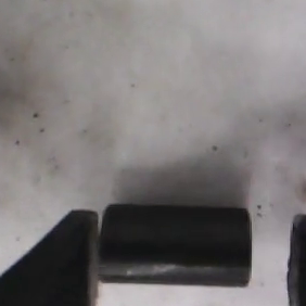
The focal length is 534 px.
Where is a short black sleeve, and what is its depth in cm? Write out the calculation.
Location: (175, 244)
Endpoints: (173, 283), (176, 205)
Size in the image = √((176 - 173)² + (283 - 205)²) = 78 px
Real size ≈ 1.7 cm
Distance = focal length · real size / size in the image = 534 · 1.7 / 78 = 11.6 cm
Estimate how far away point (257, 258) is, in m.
0.138
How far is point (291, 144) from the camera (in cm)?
12.7
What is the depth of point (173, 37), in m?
0.119
